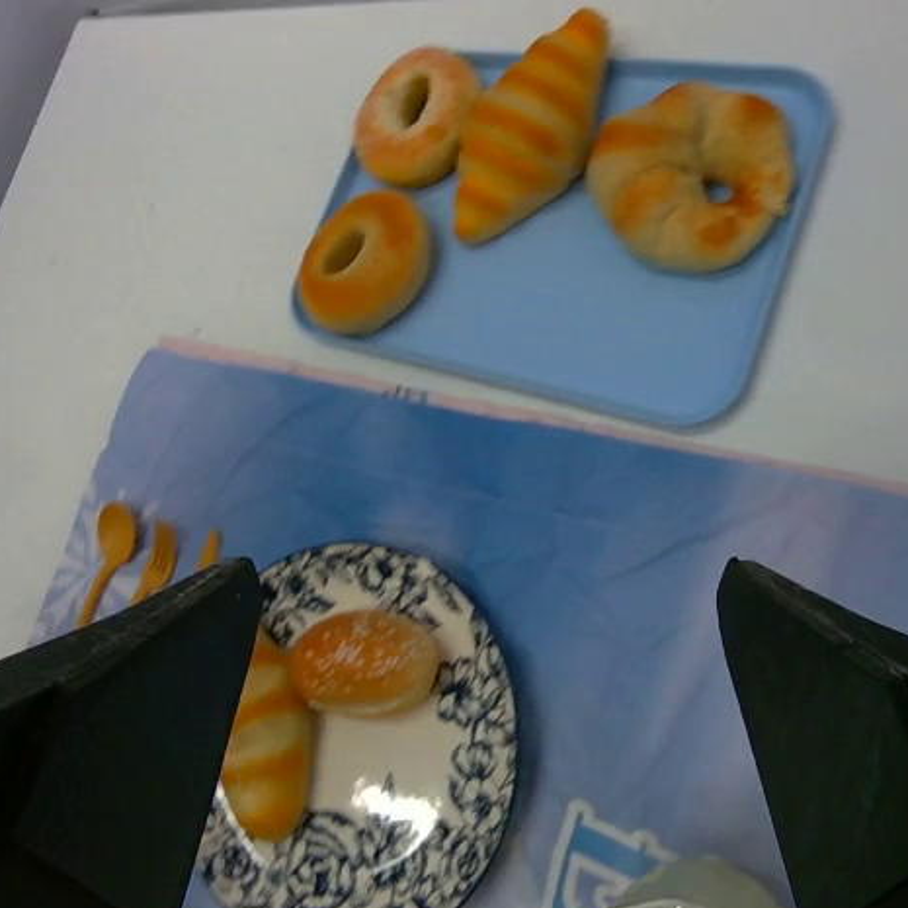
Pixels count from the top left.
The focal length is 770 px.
**Question:** For a two-finger grasp, how wide is the striped bread roll near (x=526, y=137)?
1) 7cm 2) 11cm 3) 3cm 4) 5cm
**Answer:** 1

**Question:** Report the longest visible dimension of the striped bread roll near (x=526, y=137).
1) 23cm 2) 13cm
**Answer:** 2

**Question:** Estimate depth: the striped bread roll near (x=526, y=137).
1) 45cm 2) 77cm 3) 26cm
**Answer:** 1

**Question:** Say how far the blue-flowered plate near (x=397, y=838) is from the striped bread roll near (x=526, y=137).
1) 64cm 2) 104cm 3) 40cm 4) 24cm
**Answer:** 3

